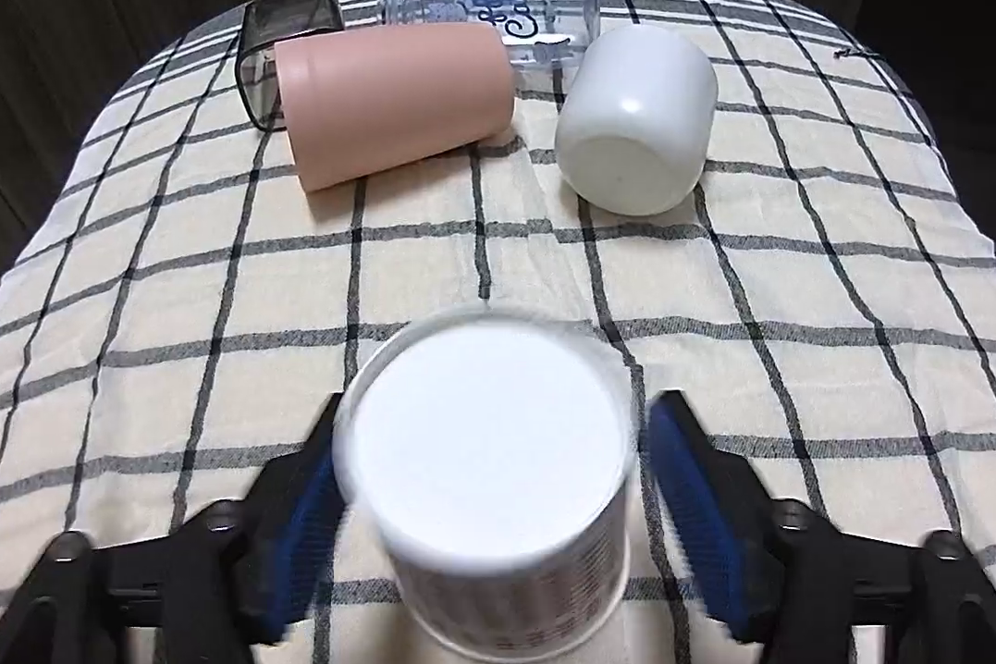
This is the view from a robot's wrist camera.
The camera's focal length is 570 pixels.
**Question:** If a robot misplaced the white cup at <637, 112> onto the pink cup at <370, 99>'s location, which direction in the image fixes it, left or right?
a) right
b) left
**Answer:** a

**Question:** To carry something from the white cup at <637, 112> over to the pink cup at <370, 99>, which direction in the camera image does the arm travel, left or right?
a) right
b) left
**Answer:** b

